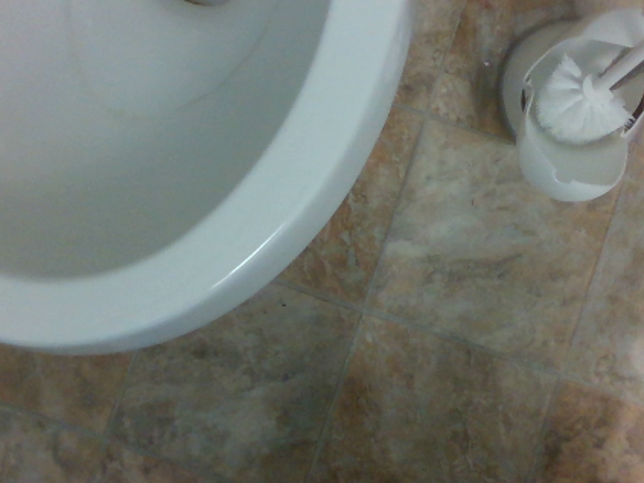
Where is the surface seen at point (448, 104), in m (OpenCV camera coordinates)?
(0.123, -0.134, 0.898)

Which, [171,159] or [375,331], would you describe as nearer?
[171,159]

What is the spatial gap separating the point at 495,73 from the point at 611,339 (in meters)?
0.28

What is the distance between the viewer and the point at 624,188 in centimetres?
89.4

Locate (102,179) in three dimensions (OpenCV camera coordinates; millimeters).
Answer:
(-158, -45, 663)

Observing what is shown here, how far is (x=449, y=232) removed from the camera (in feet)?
2.96

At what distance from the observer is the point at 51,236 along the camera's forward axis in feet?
1.96

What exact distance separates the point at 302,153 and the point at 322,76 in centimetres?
4.5

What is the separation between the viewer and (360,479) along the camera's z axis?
90.3 centimetres

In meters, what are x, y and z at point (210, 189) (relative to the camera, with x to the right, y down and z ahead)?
(-0.076, -0.035, 0.629)

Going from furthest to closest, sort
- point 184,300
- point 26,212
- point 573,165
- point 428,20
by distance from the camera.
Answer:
point 428,20 > point 573,165 > point 26,212 > point 184,300

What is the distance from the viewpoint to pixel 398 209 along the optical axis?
35.46 inches

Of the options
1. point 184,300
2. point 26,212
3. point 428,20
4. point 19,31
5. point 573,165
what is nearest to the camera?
point 184,300

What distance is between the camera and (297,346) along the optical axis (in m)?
0.90

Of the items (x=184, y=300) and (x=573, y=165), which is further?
(x=573, y=165)

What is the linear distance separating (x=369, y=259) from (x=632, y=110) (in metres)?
0.28

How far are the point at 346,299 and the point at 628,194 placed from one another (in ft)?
0.94

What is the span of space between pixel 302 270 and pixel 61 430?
11.06 inches

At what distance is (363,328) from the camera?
2.956 feet

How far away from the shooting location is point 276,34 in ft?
2.20

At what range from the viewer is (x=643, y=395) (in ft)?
2.94

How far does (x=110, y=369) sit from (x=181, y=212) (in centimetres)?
33.4

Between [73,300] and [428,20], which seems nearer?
[73,300]
